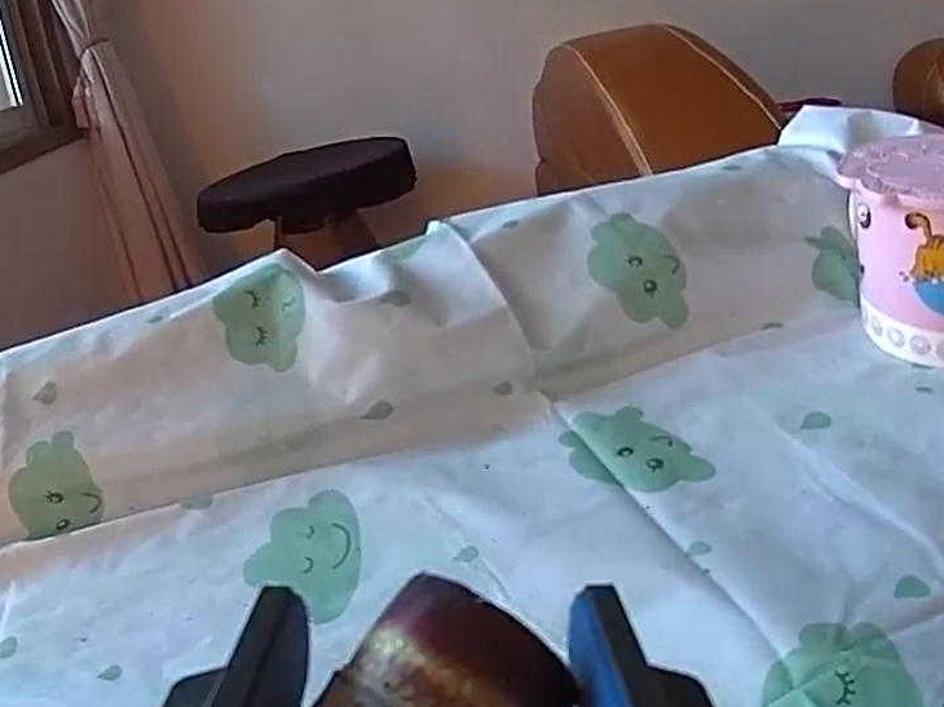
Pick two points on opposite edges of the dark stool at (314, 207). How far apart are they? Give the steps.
True size ≈ 54.0 cm
Endpoints: (212, 233), (414, 183)
Apparent size = √((414 − 212)² + (233 − 183)²) = 208 px
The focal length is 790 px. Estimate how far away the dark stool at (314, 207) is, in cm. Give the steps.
Distance = focal length × true size ÷ apparent size = 790 × 54.0 ÷ 208 = 205.1 cm
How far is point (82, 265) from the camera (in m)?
2.001
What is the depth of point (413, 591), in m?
0.113
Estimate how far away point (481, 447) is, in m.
0.312
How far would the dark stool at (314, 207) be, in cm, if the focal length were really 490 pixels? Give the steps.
Distance = focal length × true size ÷ apparent size = 490 × 54.0 ÷ 208 = 127.2 cm
